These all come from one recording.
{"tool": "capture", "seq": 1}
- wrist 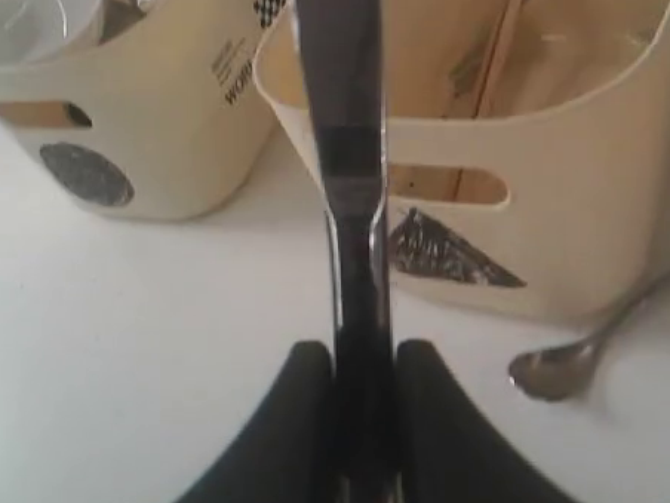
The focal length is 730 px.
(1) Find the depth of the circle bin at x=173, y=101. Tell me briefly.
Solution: Somewhere near 44.9 cm.
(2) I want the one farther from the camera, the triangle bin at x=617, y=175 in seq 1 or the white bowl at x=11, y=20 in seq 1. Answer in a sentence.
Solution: The white bowl is the farther one.
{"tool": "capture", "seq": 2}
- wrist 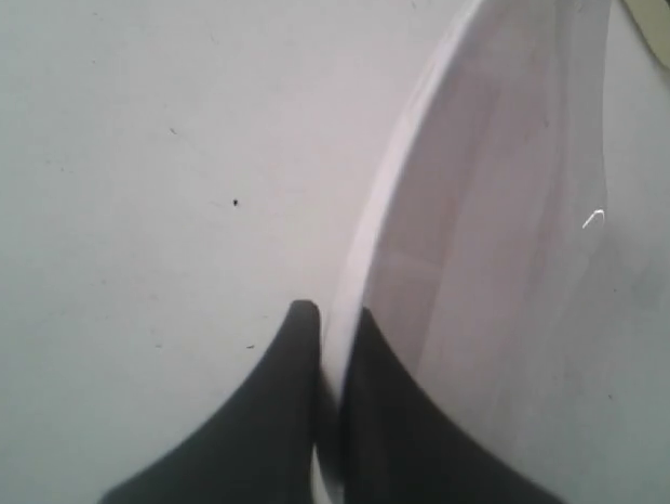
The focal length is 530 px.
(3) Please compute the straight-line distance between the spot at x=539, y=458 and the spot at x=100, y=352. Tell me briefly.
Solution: Close to 25.0 cm.
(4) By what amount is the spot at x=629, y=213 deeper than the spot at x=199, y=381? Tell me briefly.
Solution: Roughly 12.1 cm.
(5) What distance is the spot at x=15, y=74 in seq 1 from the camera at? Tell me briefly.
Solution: 41.3 cm or so.
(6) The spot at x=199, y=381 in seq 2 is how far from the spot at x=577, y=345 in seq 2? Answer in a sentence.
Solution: I'd say 23.1 cm.
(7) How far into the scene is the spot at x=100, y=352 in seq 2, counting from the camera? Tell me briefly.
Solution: 22.2 cm.
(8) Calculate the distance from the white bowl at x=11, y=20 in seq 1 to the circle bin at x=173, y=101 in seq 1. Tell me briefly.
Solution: About 14.6 cm apart.
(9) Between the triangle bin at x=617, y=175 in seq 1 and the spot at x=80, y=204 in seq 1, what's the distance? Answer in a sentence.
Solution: They're about 36.3 cm apart.
